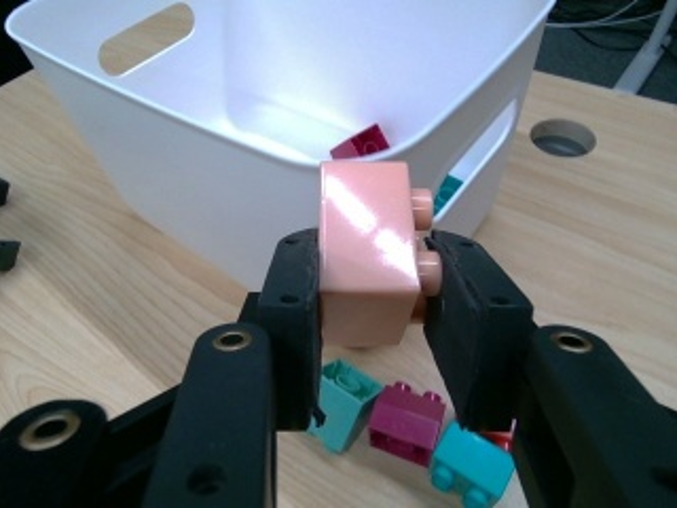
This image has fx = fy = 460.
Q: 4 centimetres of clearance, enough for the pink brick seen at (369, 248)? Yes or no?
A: yes
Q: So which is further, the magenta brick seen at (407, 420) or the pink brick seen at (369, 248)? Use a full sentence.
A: In terms of distance to the camera, between the magenta brick seen at (407, 420) and the pink brick seen at (369, 248) the larger belongs to the magenta brick.
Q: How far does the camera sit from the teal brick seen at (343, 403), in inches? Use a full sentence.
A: Looking through the camera, the teal brick seen at (343, 403) is about 9 inches away.
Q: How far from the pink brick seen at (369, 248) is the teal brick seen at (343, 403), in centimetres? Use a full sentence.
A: Measured in 3D, the distance from the teal brick seen at (343, 403) to the pink brick seen at (369, 248) is 15 centimetres.
